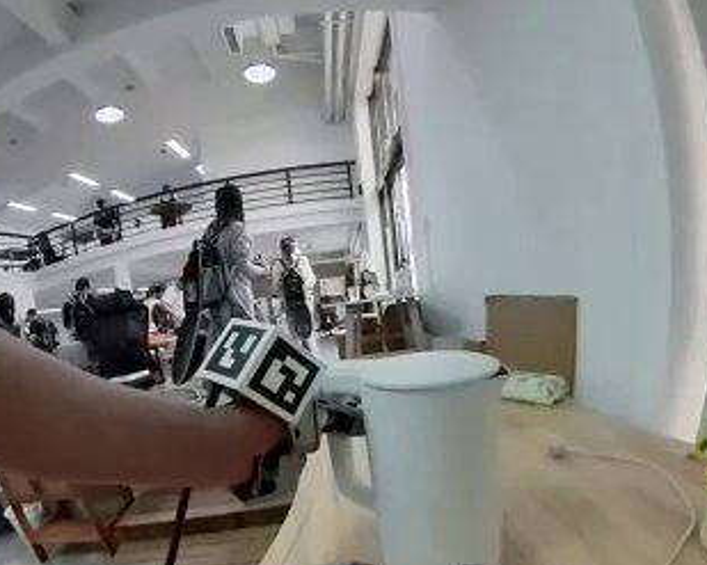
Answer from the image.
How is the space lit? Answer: Brightly, with ceiling lights and tall windows
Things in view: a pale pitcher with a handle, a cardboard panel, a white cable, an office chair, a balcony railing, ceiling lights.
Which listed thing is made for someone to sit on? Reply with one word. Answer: Chair
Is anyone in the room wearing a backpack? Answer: Yes, at least two people
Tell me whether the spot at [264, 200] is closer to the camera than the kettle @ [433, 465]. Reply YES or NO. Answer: NO
